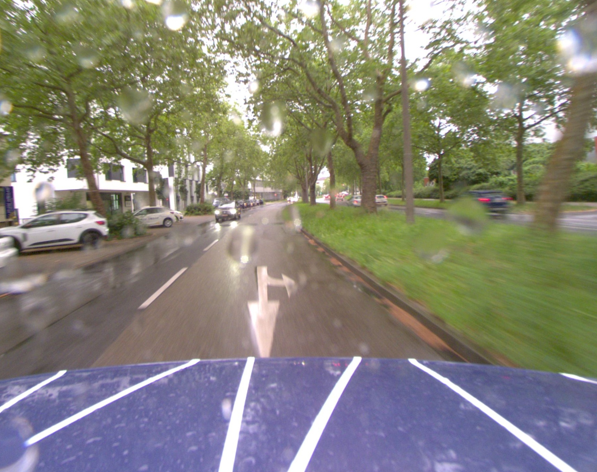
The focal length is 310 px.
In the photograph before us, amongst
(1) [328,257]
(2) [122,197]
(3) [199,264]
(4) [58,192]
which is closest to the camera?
(3) [199,264]

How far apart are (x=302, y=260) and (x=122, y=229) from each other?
34.6 feet

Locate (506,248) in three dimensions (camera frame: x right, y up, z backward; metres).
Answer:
(3.63, -0.17, -6.35)

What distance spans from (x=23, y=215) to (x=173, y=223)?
73.3ft

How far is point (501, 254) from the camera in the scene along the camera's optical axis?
6.13m

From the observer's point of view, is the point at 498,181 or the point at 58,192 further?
the point at 498,181

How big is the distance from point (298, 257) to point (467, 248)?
3884mm

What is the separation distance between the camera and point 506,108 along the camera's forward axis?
24.3 metres

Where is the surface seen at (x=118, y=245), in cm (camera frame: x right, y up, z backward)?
(-793, -44, -1286)

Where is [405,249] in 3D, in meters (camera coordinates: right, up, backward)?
(2.26, -0.26, -7.42)

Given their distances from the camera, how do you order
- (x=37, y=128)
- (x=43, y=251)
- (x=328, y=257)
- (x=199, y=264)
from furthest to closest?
(x=37, y=128) → (x=43, y=251) → (x=328, y=257) → (x=199, y=264)

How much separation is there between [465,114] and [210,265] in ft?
71.1

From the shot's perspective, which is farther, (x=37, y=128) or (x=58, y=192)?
(x=58, y=192)

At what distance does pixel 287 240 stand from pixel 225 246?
2469 mm

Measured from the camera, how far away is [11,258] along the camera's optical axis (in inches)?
268

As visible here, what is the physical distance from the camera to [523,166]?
79.8 feet

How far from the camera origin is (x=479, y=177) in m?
43.4

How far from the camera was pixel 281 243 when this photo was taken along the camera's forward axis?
11.4 meters

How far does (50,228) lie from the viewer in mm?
11117

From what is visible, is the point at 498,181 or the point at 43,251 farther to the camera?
the point at 498,181

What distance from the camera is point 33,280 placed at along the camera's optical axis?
711 cm

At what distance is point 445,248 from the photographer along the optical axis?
25.1 feet

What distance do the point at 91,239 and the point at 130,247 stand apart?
5.08 feet
